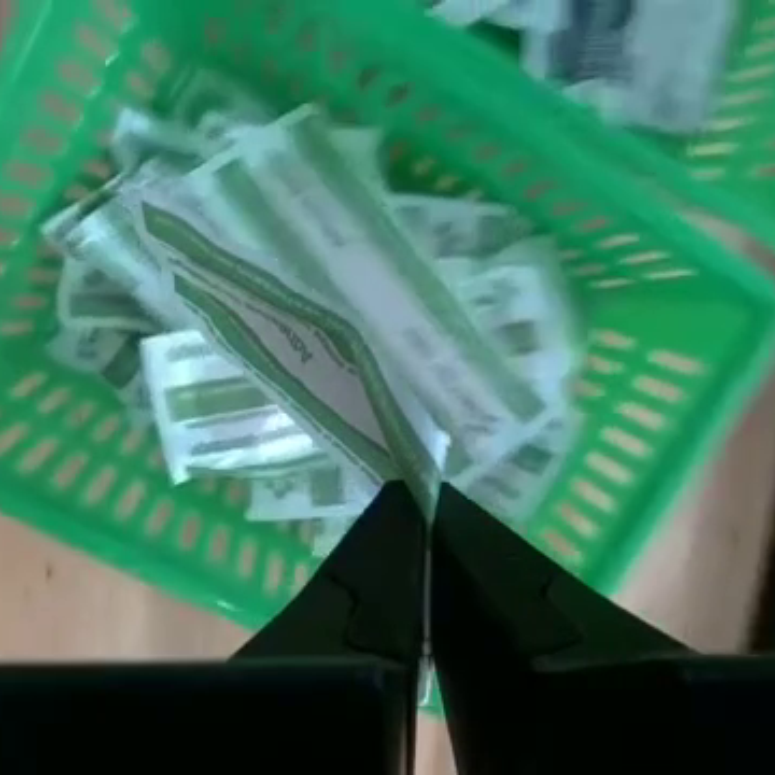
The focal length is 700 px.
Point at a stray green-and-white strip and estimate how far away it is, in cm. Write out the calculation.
Pixel: (229, 433)
Edge pixels: (217, 351), (243, 471)
Size in pixels = √((243 − 217)² + (471 − 351)²) = 123 px
True size ≈ 2.6 cm
Depth = focal length × true size ÷ size in pixels = 700 × 2.6 ÷ 123 = 14.8 cm
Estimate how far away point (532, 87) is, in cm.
12.7
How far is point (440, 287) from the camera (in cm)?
14.6
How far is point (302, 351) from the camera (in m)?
0.120
